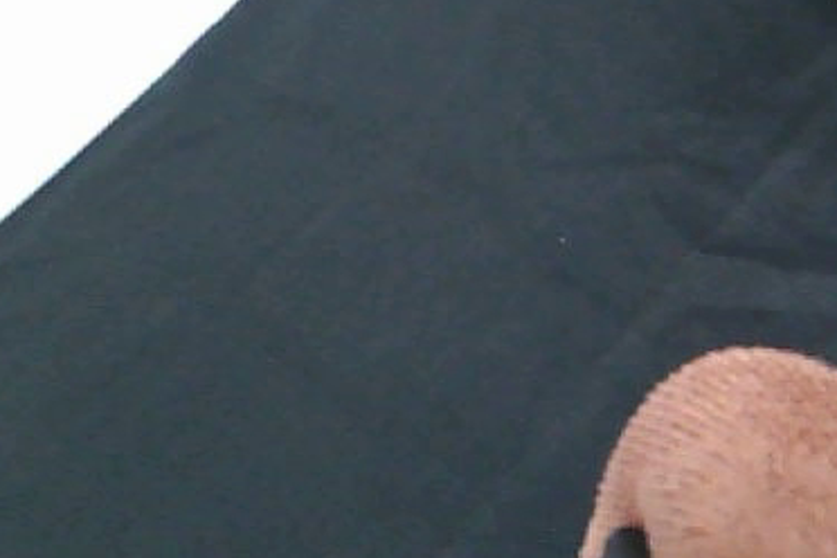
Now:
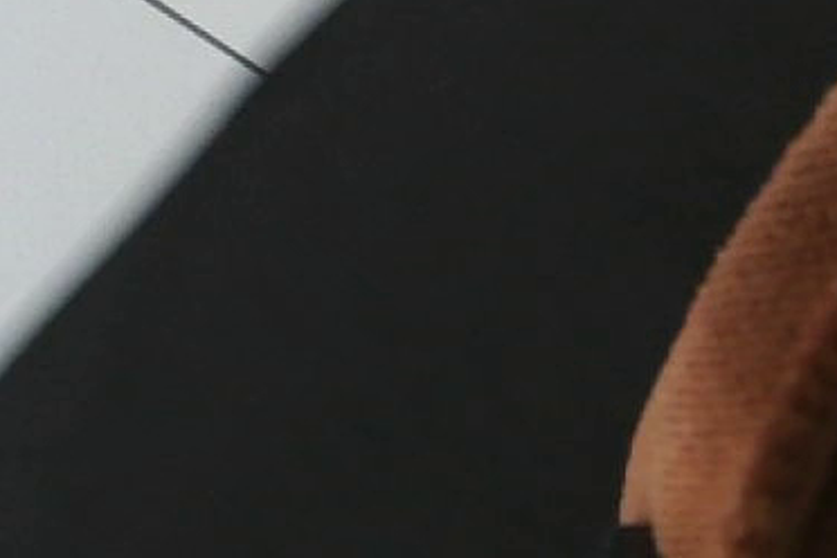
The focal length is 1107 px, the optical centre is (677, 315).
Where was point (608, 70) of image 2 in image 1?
[224, 317]
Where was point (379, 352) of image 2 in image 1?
[23, 542]
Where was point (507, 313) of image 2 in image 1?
[136, 499]
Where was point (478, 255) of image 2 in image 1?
[113, 458]
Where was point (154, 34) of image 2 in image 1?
out of view
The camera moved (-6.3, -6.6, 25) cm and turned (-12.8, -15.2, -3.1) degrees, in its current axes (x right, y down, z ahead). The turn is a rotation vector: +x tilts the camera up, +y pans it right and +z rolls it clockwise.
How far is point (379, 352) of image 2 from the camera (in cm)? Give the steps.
Same point in image 1: (23, 542)
Lens distortion: too large to triangulate
Depth by eye ≈ 59.6 cm
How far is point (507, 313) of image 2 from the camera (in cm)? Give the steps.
Same point in image 1: (136, 499)
Lens distortion: small
With the camera's turn undone = (136, 499) rotated by (12.8, 15.2, 3.1) degrees = (467, 224)
Disparity in y = 224 - 313 = -89 px
Pixels from centre = 224 - 315 = -91 px
Depth = (focal length * move down - pixels from centre * move ahead) / disparity = (1107 * (-6.6) - (-91) * 25) / (-89) = (-7306.2 - (-2275)) / (-89) = -5031.2 / (-89) = 56.5 cm
